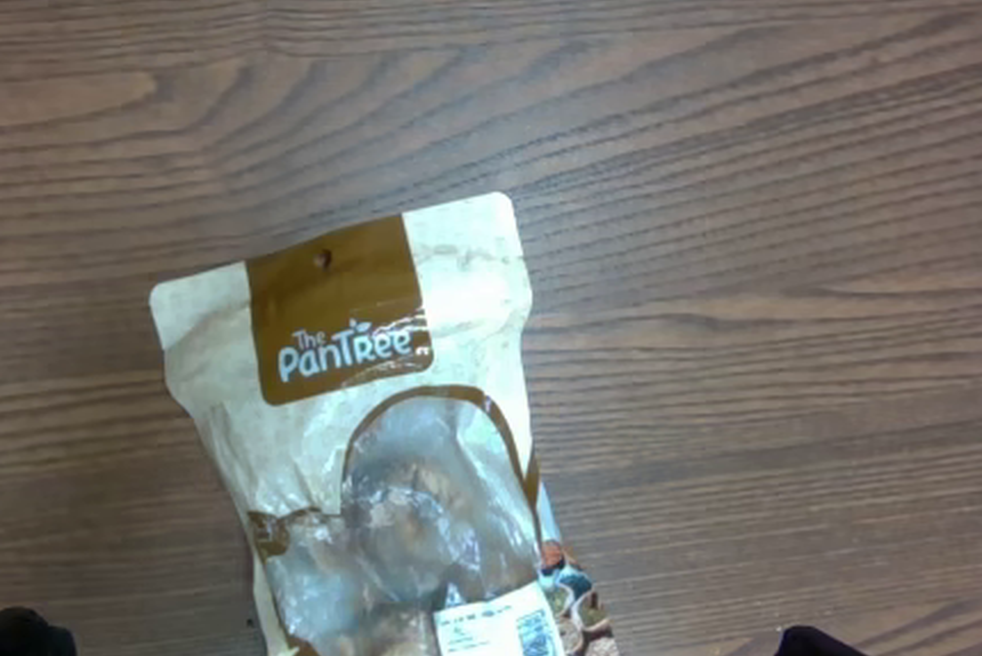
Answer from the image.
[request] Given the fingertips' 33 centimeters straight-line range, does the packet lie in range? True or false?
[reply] true
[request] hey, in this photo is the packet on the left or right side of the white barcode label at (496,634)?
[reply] left
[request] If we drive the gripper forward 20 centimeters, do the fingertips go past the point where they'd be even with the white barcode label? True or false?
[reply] true
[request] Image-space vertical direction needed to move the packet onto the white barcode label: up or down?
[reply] down
